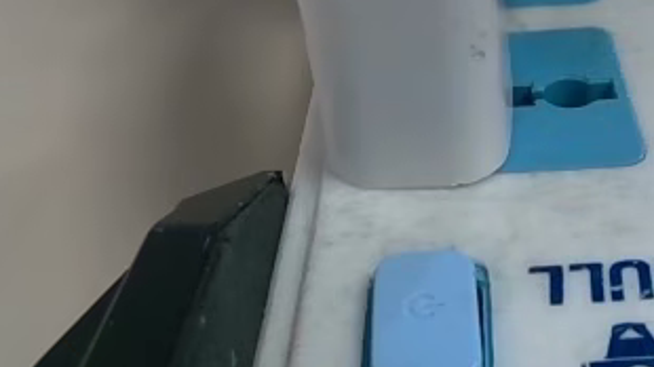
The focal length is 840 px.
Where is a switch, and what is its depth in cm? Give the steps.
Position in the image: (427, 353)
Edge pixels: (370, 333), (482, 333)
Apparent size = 482 - 370 = 112 px
Real size ≈ 1.1 cm
Distance from the camera = focal length · real size / apparent size = 840 · 1.1 / 112 = 8.3 cm
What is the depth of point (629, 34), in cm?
12.9
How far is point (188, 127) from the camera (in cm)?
17.0
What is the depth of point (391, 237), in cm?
9.4
